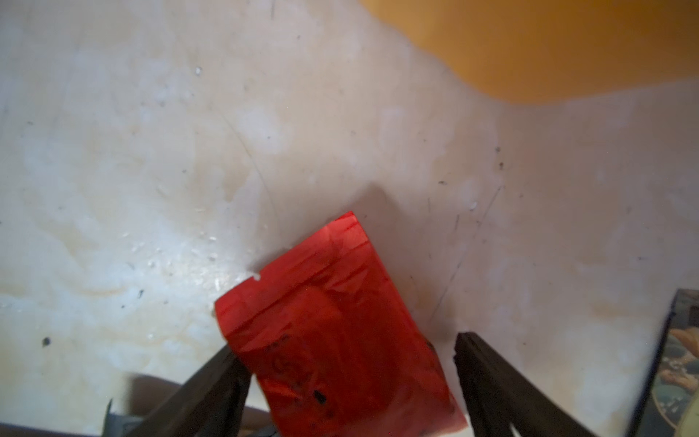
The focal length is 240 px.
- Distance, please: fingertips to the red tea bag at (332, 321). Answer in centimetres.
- It measures 2.8 centimetres.
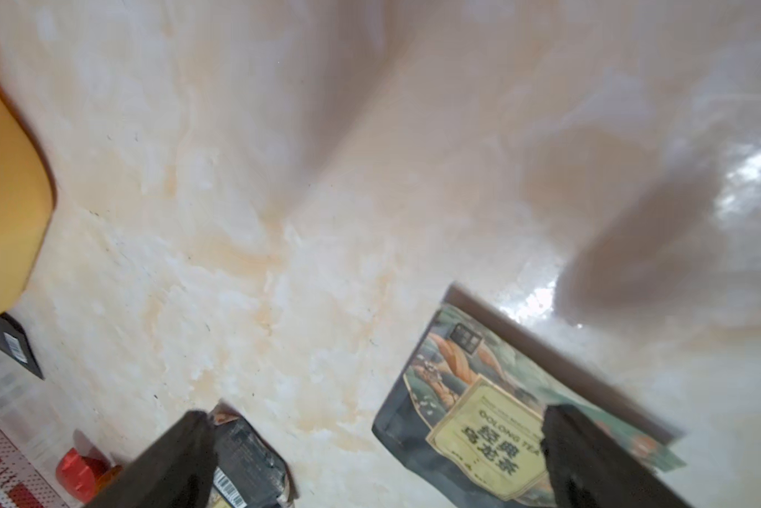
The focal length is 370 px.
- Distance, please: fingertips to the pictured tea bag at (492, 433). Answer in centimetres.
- It measures 7.0 centimetres.
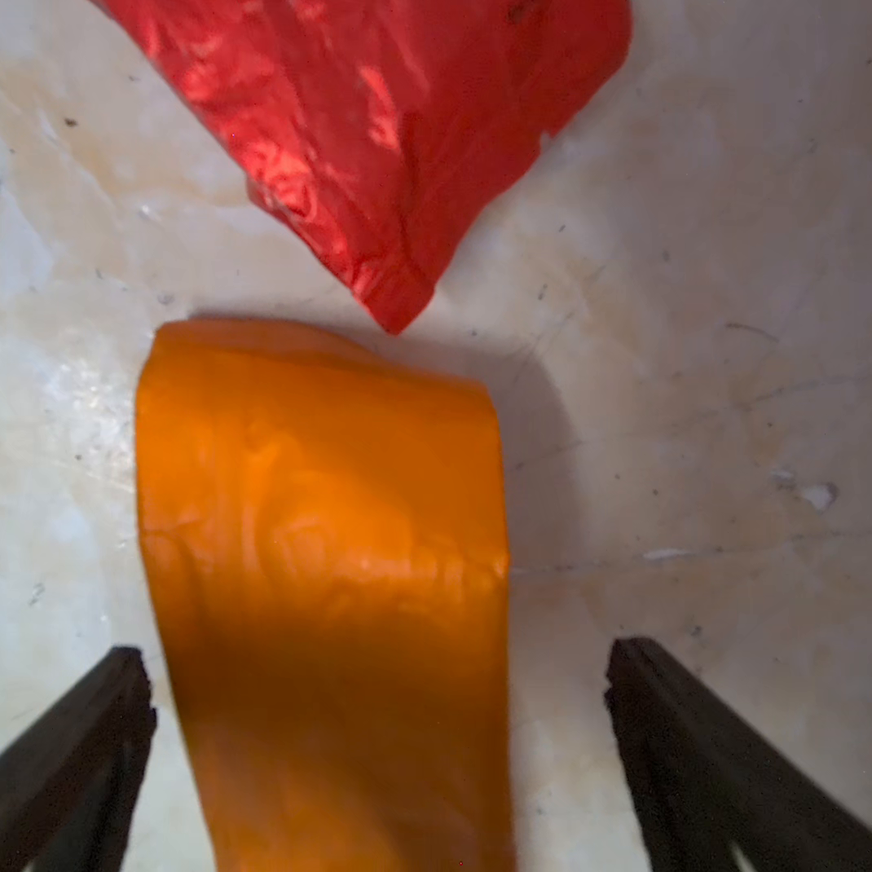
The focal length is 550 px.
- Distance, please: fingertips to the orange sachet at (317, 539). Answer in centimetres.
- It measures 3.3 centimetres.
